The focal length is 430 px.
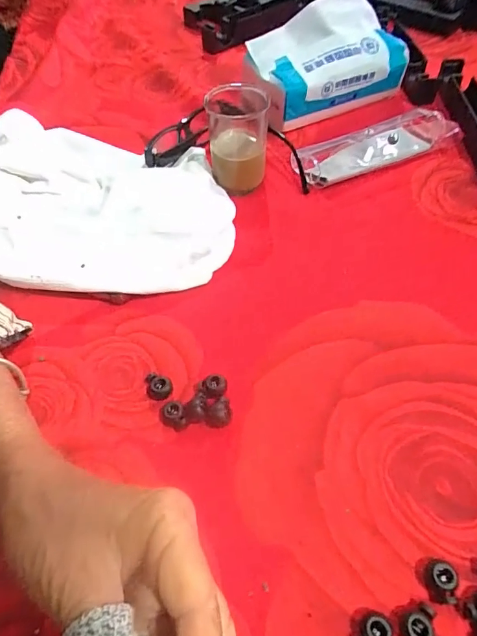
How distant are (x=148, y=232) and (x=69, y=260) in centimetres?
6.4

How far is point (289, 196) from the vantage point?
0.40m

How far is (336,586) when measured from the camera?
22.2cm

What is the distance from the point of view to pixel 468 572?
22.3cm

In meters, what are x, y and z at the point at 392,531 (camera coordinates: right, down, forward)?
(0.085, 0.118, 0.235)

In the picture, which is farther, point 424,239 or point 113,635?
point 424,239

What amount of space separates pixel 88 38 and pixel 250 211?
404 millimetres

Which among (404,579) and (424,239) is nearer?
(404,579)

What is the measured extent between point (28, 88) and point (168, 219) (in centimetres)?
32.7

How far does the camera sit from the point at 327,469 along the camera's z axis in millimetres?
255

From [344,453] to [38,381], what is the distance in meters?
0.21

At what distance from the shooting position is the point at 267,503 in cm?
24.7

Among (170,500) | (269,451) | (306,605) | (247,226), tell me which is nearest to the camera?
(170,500)

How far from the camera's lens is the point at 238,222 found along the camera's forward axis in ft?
1.21

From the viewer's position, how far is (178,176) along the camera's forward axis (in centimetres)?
35.9

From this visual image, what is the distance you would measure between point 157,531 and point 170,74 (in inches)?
20.61

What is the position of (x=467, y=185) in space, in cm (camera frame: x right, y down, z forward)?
(20.9, -12.1, 38.8)

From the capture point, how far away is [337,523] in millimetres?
238

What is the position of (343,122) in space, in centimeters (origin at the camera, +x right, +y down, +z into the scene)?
(11.6, -21.8, 47.3)

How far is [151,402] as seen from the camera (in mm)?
285

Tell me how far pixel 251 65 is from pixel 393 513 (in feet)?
1.40

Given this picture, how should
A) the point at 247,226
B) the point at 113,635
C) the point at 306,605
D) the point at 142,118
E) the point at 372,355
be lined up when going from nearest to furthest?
the point at 113,635, the point at 306,605, the point at 372,355, the point at 247,226, the point at 142,118

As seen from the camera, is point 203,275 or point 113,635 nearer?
point 113,635
